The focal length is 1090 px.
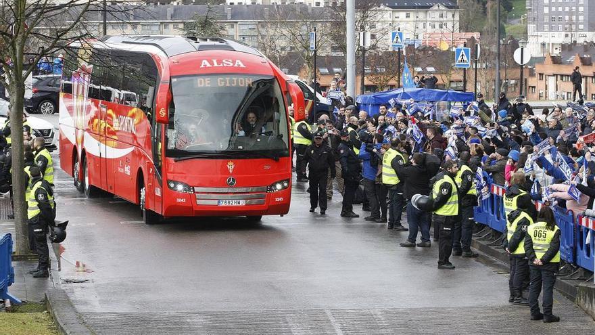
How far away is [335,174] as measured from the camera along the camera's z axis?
75.0 ft

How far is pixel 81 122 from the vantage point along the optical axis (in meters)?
26.4

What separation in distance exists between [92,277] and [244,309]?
3.21m

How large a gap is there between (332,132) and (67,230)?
5983 millimetres

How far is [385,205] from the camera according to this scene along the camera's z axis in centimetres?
2147

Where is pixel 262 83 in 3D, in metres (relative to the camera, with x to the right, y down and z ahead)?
(-0.66, -1.56, 20.25)

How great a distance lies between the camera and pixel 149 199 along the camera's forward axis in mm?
20672

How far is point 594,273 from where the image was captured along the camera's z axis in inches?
553

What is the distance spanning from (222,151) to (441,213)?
4625 mm

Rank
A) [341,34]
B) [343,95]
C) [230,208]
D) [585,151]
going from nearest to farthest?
[585,151], [230,208], [343,95], [341,34]

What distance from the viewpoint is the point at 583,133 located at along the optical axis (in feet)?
72.2

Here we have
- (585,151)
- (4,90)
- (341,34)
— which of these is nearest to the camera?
(585,151)

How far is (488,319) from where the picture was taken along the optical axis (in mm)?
13516

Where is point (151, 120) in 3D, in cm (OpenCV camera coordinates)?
(-273, -87, 2047)

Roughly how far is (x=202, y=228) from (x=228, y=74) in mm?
2972

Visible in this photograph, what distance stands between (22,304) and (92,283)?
1814mm

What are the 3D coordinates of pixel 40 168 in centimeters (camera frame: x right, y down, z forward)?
(-454, 1, 1930)

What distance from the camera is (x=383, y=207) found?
21.4m

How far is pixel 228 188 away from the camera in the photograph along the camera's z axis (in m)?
19.6

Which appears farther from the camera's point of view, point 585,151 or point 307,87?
point 307,87

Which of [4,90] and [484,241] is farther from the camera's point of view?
[4,90]

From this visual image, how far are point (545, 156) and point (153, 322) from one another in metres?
6.80

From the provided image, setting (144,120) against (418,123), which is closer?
(144,120)
